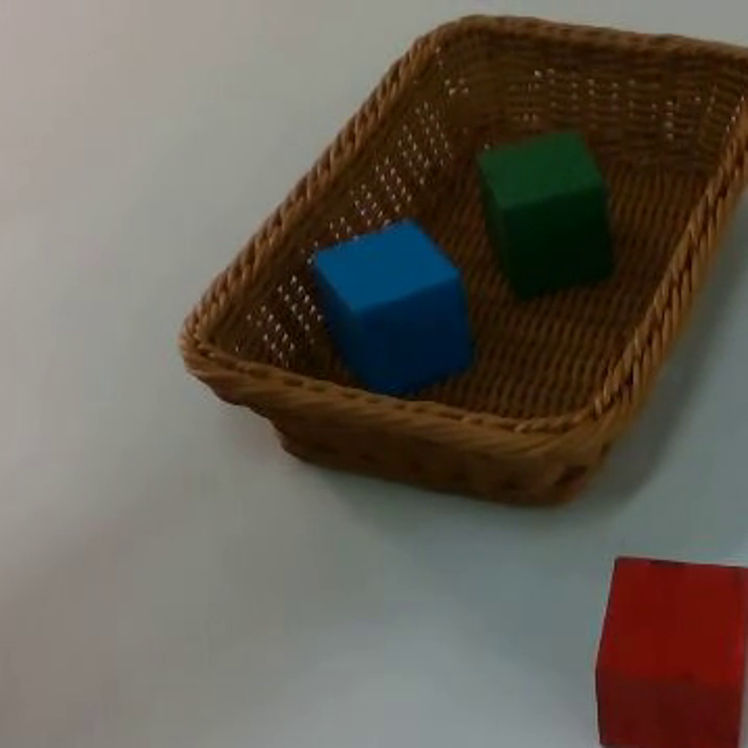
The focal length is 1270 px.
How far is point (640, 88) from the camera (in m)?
0.658
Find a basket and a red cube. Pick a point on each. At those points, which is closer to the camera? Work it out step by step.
Basket: at (429, 429), depth: about 47.6 cm
Red cube: at (675, 655), depth: about 42.1 cm
Compare the depths: 42.1 < 47.6
Closer to the camera: red cube
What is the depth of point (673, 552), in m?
0.513
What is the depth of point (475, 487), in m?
0.524
